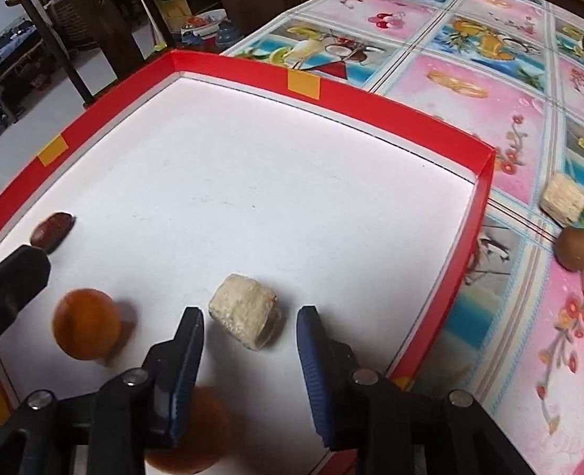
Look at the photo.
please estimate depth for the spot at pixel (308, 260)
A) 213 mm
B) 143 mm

B) 143 mm

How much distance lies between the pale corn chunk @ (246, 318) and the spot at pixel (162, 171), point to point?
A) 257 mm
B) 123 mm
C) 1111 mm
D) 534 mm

B) 123 mm

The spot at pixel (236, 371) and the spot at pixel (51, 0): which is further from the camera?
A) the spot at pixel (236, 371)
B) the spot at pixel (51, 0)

B) the spot at pixel (51, 0)

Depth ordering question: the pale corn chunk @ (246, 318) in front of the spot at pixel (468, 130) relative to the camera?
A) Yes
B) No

A) Yes

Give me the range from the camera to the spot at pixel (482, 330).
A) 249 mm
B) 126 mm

B) 126 mm

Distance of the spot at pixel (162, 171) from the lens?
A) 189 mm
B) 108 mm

A) 189 mm

